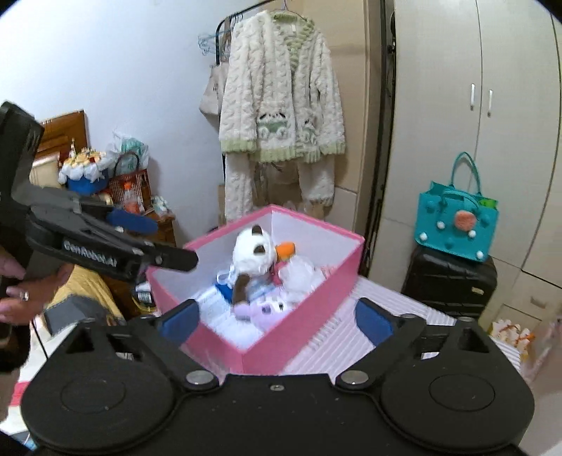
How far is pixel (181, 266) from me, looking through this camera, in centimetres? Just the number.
18.3
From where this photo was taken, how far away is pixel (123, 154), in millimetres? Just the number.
1027
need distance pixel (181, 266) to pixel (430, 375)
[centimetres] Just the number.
17.2
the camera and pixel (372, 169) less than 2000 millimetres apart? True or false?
true
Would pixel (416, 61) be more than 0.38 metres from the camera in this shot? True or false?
true
